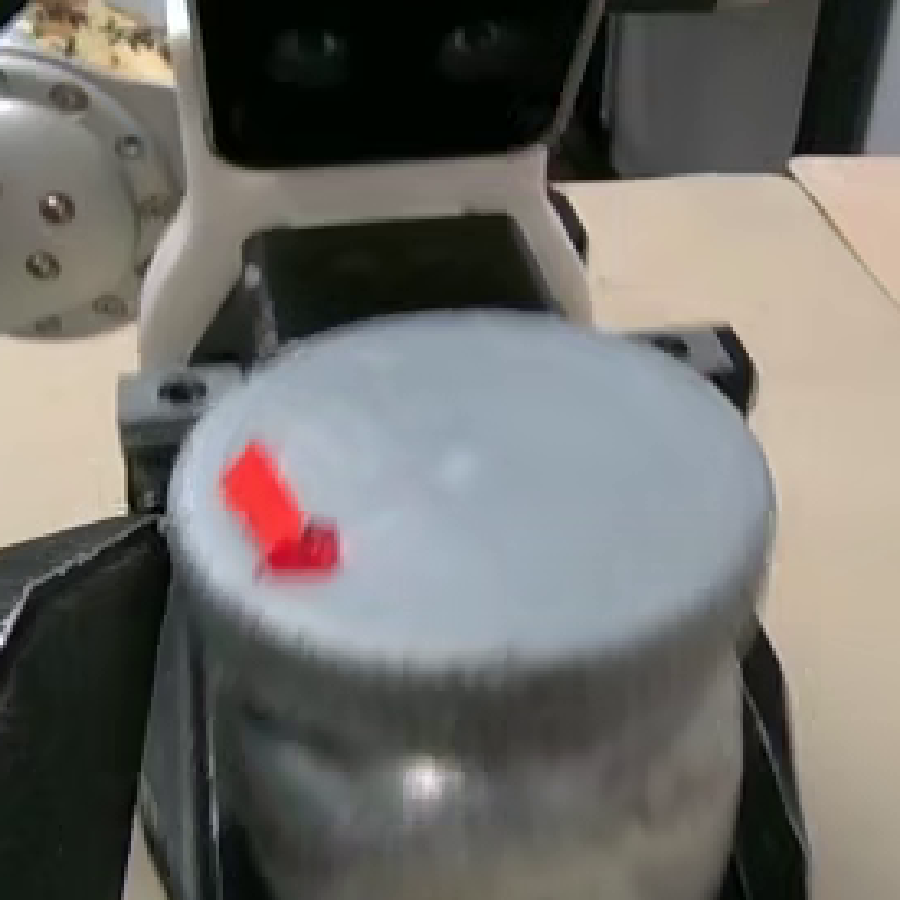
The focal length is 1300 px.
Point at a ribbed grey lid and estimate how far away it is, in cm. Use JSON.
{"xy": [548, 505], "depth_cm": 9.4}
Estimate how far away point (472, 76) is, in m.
0.15
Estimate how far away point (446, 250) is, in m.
0.16
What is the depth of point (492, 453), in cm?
10.0
